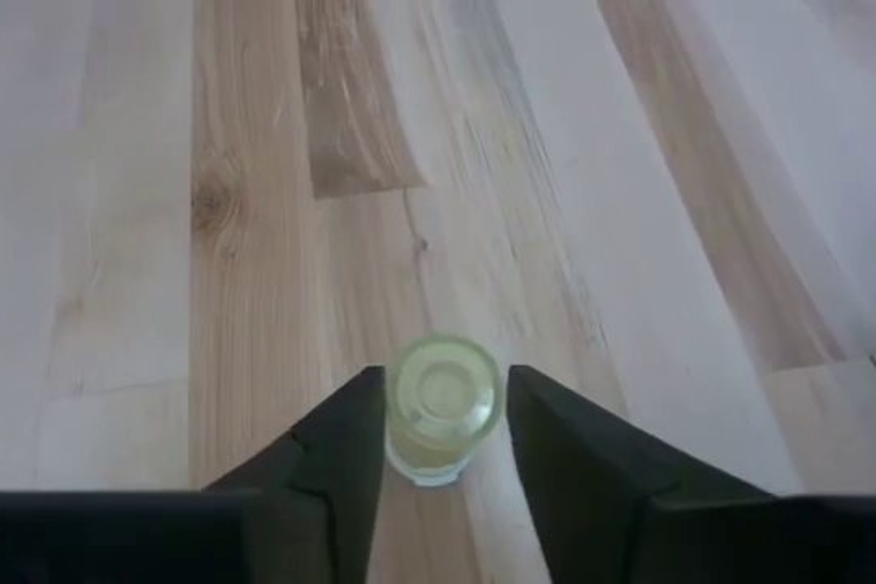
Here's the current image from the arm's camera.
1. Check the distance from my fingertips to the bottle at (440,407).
0.4 in.
